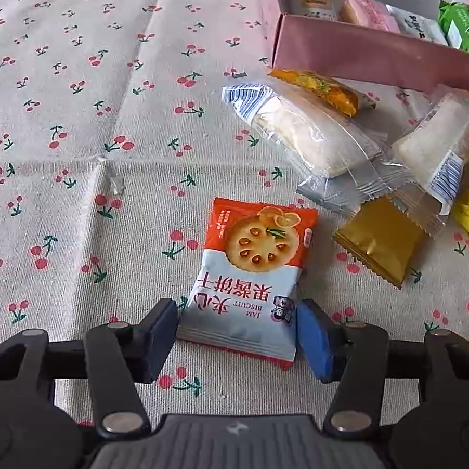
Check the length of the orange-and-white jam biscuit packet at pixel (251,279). 6.4cm
